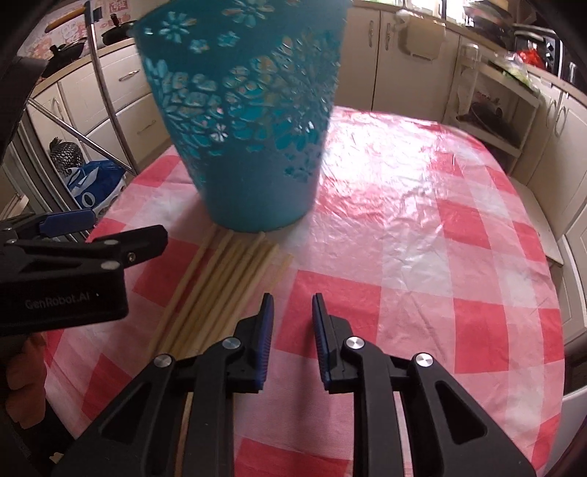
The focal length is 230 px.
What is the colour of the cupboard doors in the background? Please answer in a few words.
Off-white or cream
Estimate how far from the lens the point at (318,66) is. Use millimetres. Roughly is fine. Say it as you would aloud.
Eighty-three millimetres
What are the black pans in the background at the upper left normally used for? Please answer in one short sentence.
They are normally used for cooking food on a stove.
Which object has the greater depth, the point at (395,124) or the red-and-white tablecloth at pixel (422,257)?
The point at (395,124)
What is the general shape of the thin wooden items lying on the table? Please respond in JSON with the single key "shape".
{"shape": "long, thin sticks"}
